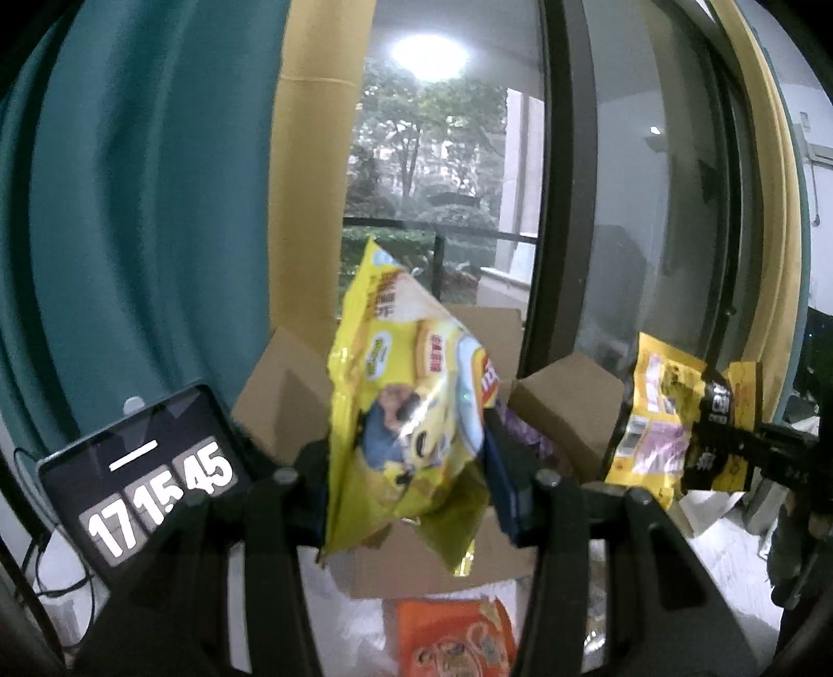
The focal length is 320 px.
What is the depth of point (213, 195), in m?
0.198
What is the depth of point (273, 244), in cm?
28.2
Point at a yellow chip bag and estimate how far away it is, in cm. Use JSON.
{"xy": [415, 381], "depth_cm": 9.6}
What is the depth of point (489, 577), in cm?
22.1
